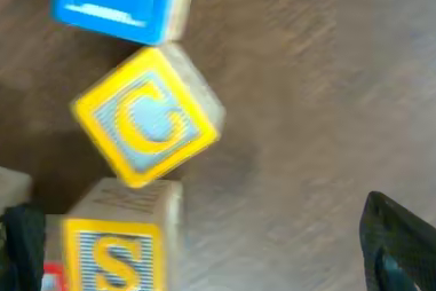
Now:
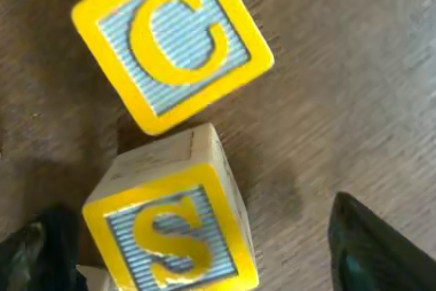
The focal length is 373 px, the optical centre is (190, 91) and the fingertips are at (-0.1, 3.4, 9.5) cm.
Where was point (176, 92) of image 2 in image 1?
[149, 159]
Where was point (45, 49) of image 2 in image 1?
[63, 115]
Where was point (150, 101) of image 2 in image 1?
[130, 166]
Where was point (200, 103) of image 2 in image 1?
[165, 167]
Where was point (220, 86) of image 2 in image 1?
[179, 155]
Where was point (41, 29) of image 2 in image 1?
[60, 99]
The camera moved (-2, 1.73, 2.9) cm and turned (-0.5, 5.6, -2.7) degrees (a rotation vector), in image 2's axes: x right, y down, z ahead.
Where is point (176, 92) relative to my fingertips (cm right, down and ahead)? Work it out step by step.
Same point in image 1: (149, 159)
Lens distortion: small
With the camera's turn undone = (149, 159) rotated by (0.5, -5.6, 2.7) degrees = (109, 154)
Parallax in x = 109 - 176 = -67 px
Pixels from centre = 109 - 190 = -81 px
Depth = (focal length * move right - pixels from centre * move ahead) / parallax = (373 * (-2) - (-81) * 2.9) / (-67) = (-746 - (-234.9)) / (-67) = -511.1 / (-67) = 7.6 cm
Right of the camera = (x - centre x) * depth / focal length = (176 - 190) * 7.6 / 373 = -0.3 cm
Down from the camera = (y - centre y) * depth / focal length = (92 - 91) * 7.6 / 373 = 0.0 cm
Offset = (right, down, depth) - fingertips = (-0.3, 0.0, 7.6) - (-0.1, 3.4, 9.5) = (-0.2, -3.4, -1.9) cm
Would closing now pinch that exact spot? no
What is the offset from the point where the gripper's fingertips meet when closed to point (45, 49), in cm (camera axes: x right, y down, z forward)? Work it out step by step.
Same point in image 1: (63, 115)
Lens distortion: small
With the camera's turn undone = (63, 115) rotated by (0.5, -5.6, 2.7) degrees = (20, 105)
Parallax in y = 105 - 49 = 56 px
Pixels from centre = 105 - 91 = 14 px
Depth = (focal length * move down - pixels from centre * move ahead) / parallax = (373 * 1.73 - 14 * 2.9) / 56 = (645.29 - 40.6) / 56 = 604.69 / 56 = 10.8 cm
Right of the camera = (x - centre x) * depth / focal length = (45 - 190) * 10.8 / 373 = -4.2 cm
Down from the camera = (y - centre y) * depth / focal length = (49 - 91) * 10.8 / 373 = -1.2 cm
Offset = (right, down, depth) - fingertips = (-4.2, -1.2, 10.8) - (-0.1, 3.4, 9.5) = (-4.1, -4.6, 1.3) cm
Would closing now pinch that exact spot? no
